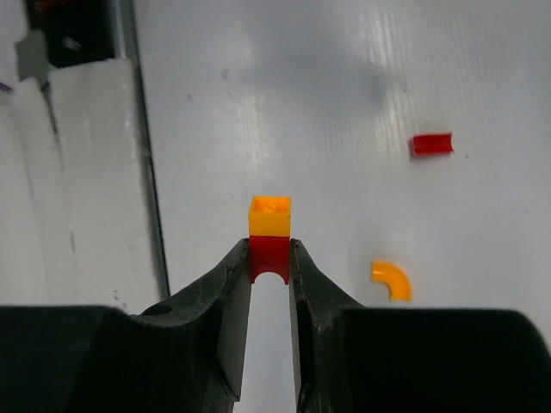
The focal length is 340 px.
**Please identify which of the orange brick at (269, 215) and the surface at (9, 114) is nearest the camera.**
the orange brick at (269, 215)

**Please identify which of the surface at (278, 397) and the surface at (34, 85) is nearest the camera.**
the surface at (278, 397)

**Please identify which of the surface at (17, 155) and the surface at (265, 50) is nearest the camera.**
the surface at (265, 50)

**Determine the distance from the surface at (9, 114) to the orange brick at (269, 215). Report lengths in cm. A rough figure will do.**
39 centimetres

